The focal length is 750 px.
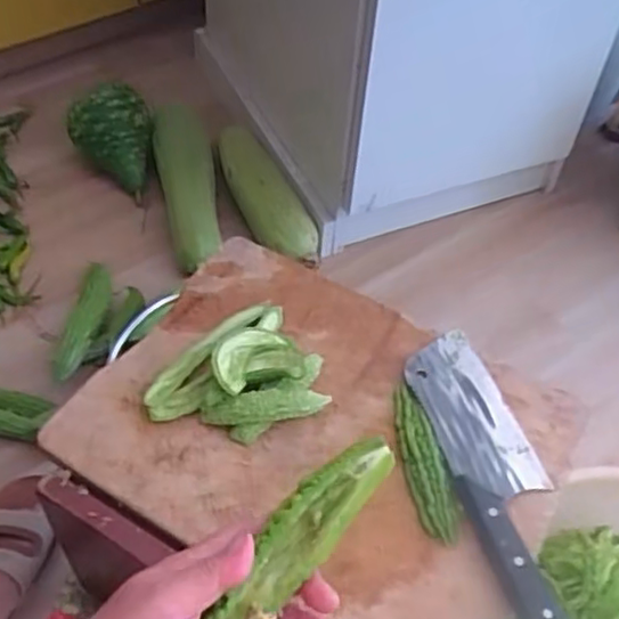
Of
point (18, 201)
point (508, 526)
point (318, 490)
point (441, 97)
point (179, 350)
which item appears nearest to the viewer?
point (318, 490)

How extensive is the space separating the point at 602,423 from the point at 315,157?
2.580 ft

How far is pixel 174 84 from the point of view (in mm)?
1240

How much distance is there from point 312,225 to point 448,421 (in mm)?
444

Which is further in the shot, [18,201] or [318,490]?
[18,201]

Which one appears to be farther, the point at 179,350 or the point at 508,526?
the point at 179,350

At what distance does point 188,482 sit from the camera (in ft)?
1.991

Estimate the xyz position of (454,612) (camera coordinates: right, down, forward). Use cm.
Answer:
(10.5, 22.0, 55.4)

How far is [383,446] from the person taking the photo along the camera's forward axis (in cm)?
42.2

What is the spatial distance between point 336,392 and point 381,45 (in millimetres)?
433

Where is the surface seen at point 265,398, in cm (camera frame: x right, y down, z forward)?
(-3.8, 7.5, 63.5)

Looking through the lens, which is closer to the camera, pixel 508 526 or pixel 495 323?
pixel 508 526

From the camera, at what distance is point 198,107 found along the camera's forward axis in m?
1.229

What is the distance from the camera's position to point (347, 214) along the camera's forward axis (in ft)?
3.352

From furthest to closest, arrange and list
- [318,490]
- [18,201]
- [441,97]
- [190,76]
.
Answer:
[190,76] → [18,201] → [441,97] → [318,490]

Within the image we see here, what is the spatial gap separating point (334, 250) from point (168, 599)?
74.1 cm

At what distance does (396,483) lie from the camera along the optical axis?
0.615m

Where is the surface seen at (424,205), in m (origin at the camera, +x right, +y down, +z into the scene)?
(0.162, -0.146, 1.055)

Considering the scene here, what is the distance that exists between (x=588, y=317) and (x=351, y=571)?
0.610 m

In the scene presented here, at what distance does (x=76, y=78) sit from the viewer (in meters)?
1.225

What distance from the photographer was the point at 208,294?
0.726 m

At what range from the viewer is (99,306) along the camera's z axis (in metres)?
0.939

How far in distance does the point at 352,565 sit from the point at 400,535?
0.150 ft
